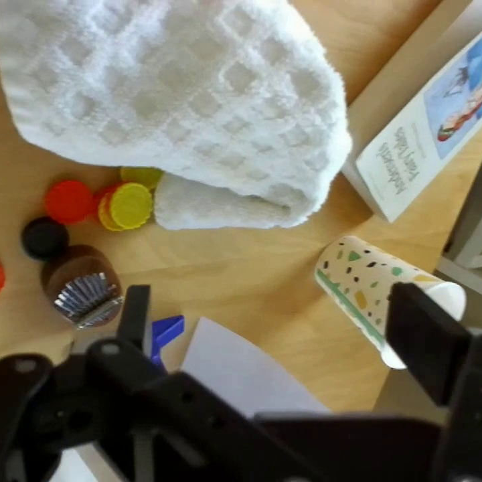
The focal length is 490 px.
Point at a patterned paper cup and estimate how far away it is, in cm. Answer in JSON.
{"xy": [357, 284], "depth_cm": 45.4}
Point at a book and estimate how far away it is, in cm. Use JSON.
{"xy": [446, 113], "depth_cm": 42.3}
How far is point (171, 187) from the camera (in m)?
0.350
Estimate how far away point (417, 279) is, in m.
0.424
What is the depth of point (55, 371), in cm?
11.5
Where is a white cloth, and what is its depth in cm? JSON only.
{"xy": [179, 87], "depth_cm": 24.5}
